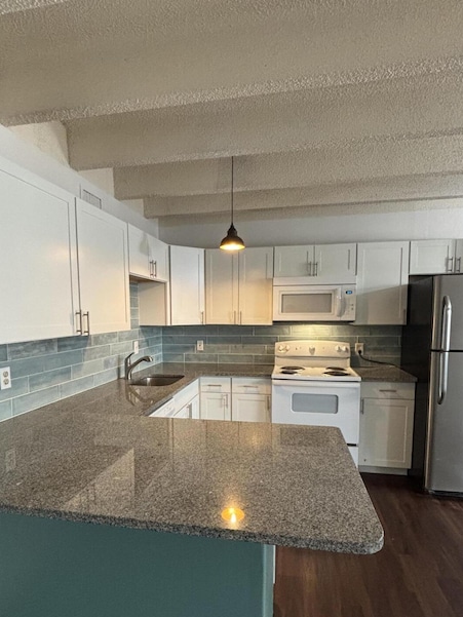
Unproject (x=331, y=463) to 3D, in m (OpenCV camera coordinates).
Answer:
(0.36, 0.57, 1.25)

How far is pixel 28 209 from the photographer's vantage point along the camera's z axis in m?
1.52

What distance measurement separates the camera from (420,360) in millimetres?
3041

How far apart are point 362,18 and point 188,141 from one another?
3.30 ft

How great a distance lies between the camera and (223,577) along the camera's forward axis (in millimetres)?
1091

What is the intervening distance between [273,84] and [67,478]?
1.67 meters

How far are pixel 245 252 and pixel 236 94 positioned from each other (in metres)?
2.03

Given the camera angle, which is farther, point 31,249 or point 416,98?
point 416,98

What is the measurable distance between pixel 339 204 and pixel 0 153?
2.71 metres

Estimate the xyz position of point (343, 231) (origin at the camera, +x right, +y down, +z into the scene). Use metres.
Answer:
(1.12, -0.74, 3.75)

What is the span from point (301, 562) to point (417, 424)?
1673 millimetres

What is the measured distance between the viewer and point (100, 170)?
2.68m

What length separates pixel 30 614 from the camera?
1218 mm

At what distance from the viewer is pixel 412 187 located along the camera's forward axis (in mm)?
3088

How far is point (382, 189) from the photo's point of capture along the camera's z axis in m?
3.11

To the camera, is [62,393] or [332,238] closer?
[62,393]

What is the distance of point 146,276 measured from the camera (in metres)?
2.82

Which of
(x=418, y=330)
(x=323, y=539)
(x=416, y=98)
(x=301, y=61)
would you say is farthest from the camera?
(x=418, y=330)

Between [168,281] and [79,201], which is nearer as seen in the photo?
[79,201]

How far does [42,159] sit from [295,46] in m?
1.44

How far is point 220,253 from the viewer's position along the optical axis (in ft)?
11.9

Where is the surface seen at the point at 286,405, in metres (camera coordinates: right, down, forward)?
(0.49, 0.89, 3.15)

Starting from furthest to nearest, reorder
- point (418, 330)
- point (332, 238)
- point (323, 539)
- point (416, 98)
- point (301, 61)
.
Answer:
point (332, 238), point (418, 330), point (416, 98), point (301, 61), point (323, 539)
